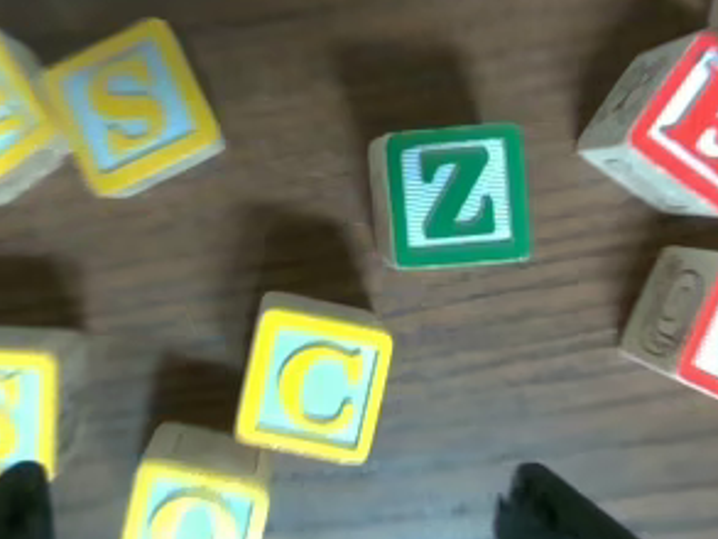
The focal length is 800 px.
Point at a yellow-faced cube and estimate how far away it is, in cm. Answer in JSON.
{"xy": [317, 376], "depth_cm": 17.1}
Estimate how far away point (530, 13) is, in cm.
19.9
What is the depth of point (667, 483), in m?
0.20
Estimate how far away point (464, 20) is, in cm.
19.9
